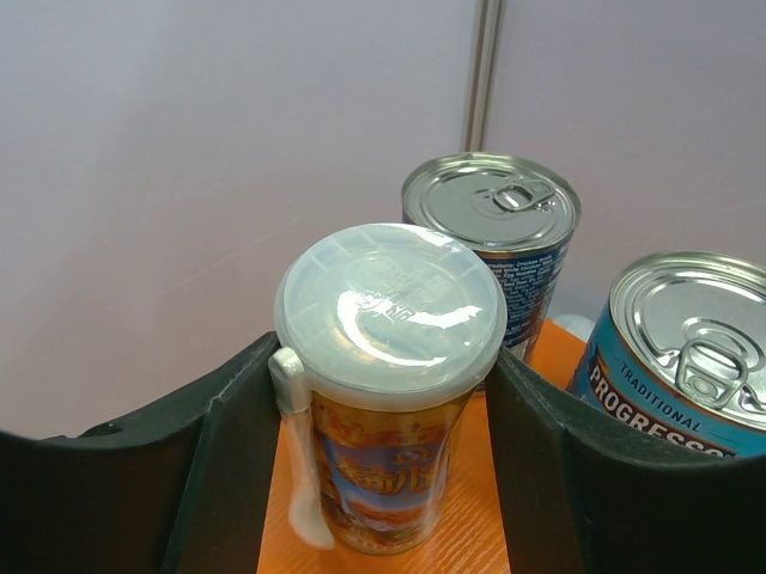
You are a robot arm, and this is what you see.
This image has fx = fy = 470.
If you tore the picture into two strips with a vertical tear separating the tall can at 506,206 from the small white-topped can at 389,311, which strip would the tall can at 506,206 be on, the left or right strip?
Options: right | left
right
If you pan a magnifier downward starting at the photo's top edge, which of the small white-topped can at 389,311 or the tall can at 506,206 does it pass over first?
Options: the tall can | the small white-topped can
the tall can
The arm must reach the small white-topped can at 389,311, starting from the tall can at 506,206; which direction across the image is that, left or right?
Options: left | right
left
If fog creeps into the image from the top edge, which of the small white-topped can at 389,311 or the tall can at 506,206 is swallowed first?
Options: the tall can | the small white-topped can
the tall can
